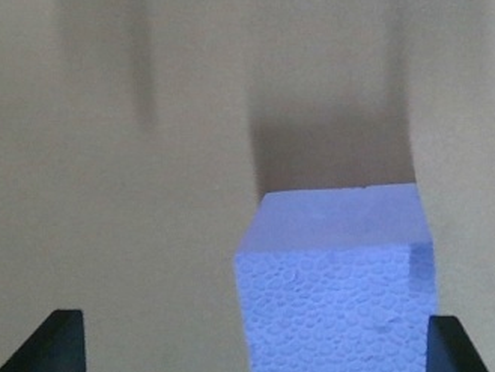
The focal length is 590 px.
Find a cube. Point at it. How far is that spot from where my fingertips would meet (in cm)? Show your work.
Where the fingertips would meet: pixel (256, 344), depth ~ 16.4 cm
Cube: pixel (333, 304), depth ~ 17.2 cm
Ahead = object depth - fingertip depth = 17.2 - 16.4 = 0.8 cm
Right of the fingertips ~ 2.2 cm
Down from the fingertips ~ -0.9 cm
Straight-line distance = sqrt(ahead**2 + right**2 + down**2) = sqrt(0.8**2 + 2.2**2 + (-0.9)**2) = 2.5 cm
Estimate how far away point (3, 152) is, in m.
0.239
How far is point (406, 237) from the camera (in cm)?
17.1
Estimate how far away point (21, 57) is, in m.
0.231
